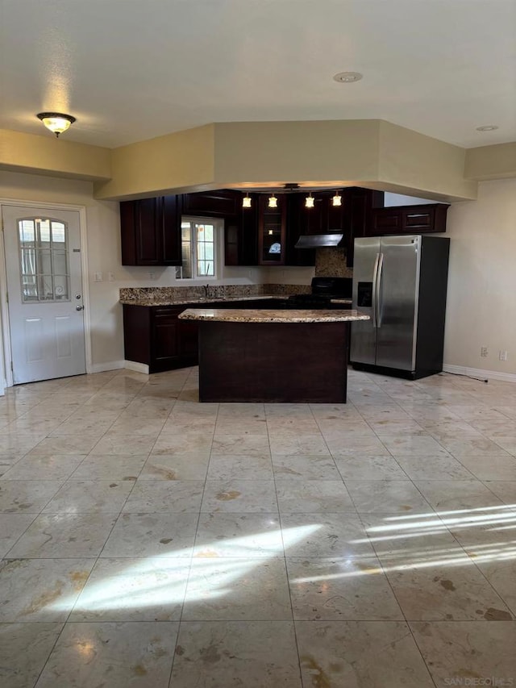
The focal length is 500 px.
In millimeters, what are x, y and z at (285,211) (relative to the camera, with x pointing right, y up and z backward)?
(414, 1969, -7426)

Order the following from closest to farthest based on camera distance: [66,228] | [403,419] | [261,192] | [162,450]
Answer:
[162,450]
[403,419]
[66,228]
[261,192]

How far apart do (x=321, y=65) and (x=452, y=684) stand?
3342 millimetres

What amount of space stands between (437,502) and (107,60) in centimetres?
344

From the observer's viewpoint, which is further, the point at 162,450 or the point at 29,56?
the point at 162,450

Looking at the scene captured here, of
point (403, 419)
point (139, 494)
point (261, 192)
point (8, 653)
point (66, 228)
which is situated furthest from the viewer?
point (261, 192)

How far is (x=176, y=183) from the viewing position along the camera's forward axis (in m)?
4.94

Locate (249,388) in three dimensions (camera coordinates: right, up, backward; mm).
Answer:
(-86, -451, -5066)

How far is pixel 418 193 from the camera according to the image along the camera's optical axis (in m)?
5.43

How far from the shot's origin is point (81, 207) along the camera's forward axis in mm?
6027

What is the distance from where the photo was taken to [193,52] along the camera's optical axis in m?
3.04

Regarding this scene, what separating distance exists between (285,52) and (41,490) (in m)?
3.09

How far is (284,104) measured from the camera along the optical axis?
157 inches

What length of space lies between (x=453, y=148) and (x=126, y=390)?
176 inches

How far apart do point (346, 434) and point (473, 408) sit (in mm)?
1593

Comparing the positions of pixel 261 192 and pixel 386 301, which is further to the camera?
pixel 261 192

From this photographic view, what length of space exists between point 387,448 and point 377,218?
145 inches

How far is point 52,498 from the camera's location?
119 inches

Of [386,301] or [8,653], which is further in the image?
[386,301]

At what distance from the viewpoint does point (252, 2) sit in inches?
97.5

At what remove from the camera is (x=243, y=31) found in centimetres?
277

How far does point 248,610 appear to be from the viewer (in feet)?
6.73

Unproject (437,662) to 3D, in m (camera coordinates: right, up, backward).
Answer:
(0.64, -1.14, -1.79)
